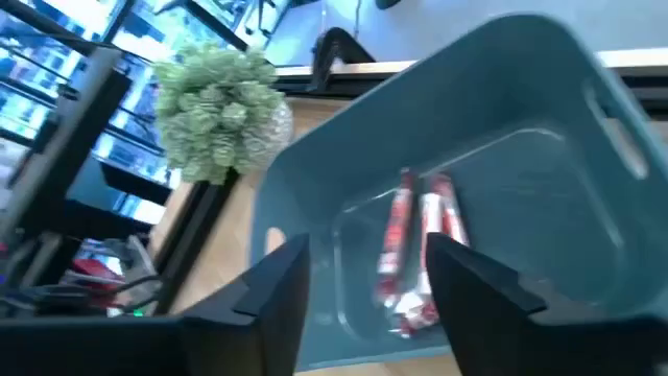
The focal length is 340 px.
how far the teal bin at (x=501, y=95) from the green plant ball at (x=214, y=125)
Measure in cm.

about 23 centimeters

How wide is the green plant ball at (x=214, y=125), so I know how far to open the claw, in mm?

about 118 millimeters

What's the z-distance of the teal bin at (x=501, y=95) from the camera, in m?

about 0.20 meters

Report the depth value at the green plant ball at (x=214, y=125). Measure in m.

about 0.30 meters

